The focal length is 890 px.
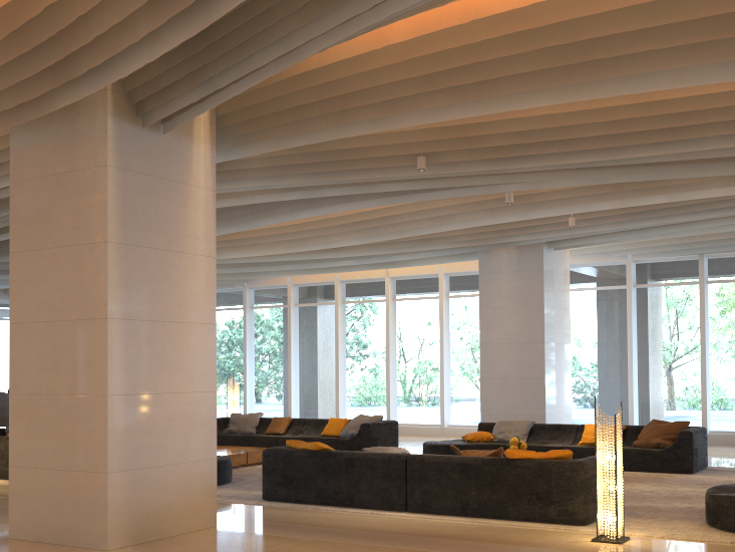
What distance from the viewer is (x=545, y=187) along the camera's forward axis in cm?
1021

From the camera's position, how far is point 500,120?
8812 mm

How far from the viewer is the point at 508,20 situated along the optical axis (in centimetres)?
648

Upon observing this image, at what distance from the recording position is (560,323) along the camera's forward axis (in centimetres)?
1565

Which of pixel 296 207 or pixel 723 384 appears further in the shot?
pixel 723 384

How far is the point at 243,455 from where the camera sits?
13205 mm

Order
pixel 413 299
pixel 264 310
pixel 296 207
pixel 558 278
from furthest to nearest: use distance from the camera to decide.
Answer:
1. pixel 264 310
2. pixel 413 299
3. pixel 558 278
4. pixel 296 207

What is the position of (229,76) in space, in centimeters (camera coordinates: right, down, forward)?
(-98, -142, 661)

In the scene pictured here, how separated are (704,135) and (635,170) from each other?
1.33 meters

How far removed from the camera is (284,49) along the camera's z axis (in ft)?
19.7

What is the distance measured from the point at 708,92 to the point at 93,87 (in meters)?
5.09

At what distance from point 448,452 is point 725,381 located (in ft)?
20.3

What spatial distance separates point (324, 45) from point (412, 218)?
7.58m

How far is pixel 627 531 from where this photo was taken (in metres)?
7.38

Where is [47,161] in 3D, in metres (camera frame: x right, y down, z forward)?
(-2.72, -0.97, 7.97)

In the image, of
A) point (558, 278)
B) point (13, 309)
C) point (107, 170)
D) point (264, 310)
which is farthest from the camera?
point (264, 310)

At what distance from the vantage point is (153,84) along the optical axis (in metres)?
7.41

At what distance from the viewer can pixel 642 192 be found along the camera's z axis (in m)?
11.1

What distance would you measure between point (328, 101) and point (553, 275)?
8520 millimetres

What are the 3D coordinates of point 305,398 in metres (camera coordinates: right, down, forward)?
(-1.47, 2.91, 21.09)

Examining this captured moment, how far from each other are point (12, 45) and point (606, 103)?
195 inches

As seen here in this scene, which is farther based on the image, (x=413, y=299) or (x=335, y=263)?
(x=413, y=299)

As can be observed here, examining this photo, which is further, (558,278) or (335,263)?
(335,263)
